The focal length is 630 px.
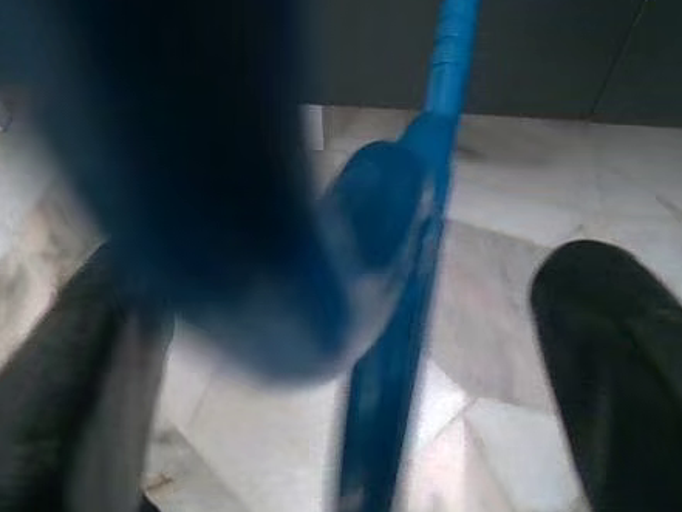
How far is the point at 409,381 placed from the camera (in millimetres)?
104

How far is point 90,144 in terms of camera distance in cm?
6.0

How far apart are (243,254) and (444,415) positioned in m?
0.741

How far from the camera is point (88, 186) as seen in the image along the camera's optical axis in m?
0.070

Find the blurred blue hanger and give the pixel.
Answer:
[393, 344]

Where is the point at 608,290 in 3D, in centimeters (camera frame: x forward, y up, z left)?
(8.3, -0.4, -3.5)

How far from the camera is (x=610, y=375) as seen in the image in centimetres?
7.6

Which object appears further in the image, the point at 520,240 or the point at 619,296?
the point at 520,240

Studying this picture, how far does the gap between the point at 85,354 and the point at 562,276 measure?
6.6 centimetres

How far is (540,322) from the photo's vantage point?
99mm

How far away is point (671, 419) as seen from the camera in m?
0.066

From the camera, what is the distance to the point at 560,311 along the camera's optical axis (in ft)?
0.293

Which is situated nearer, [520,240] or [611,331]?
[611,331]

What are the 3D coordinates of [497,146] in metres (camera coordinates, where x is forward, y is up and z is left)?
(0.961, 0.167, -0.235)

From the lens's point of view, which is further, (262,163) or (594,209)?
(594,209)

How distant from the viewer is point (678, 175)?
92.5cm

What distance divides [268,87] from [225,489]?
754 mm
